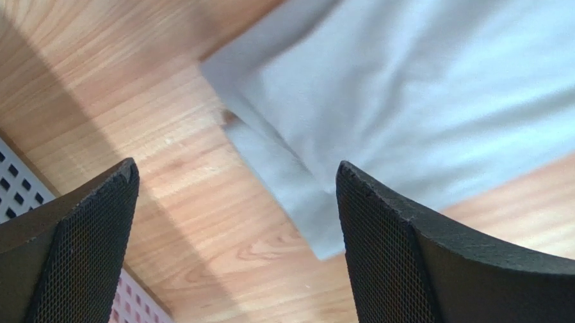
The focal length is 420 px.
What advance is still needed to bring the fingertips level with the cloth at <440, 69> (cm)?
8
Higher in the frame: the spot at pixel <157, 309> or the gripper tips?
the gripper tips
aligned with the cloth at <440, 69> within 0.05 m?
nope
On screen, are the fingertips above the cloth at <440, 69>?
nope
